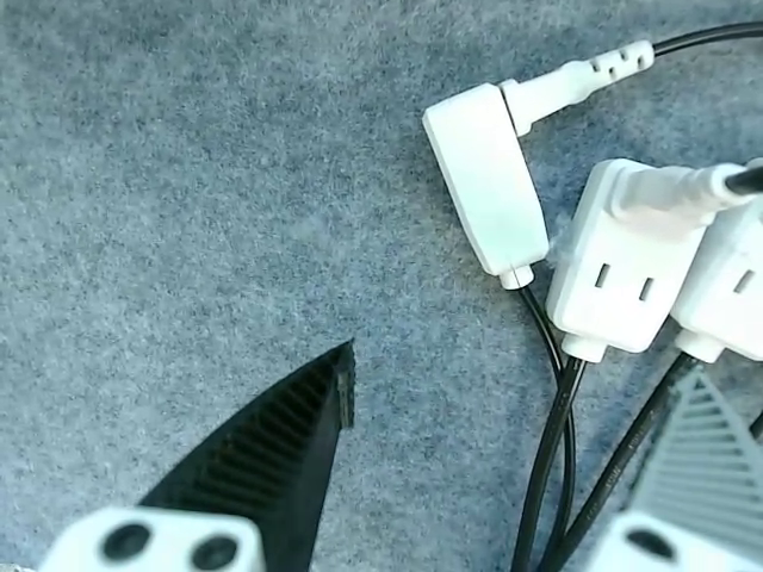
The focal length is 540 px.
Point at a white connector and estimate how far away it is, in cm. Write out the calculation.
Pixel: (578, 72)
Edge pixels: (509, 109), (653, 60)
Size in pixels = √((653 - 509)² + (109 - 60)²) = 152 px
True size ≈ 4.3 cm
Depth = focal length · true size / size in pixels = 540 · 4.3 / 152 = 15.3 cm
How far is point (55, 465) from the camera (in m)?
0.239
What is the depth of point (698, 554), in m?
0.069
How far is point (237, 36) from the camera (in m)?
0.190
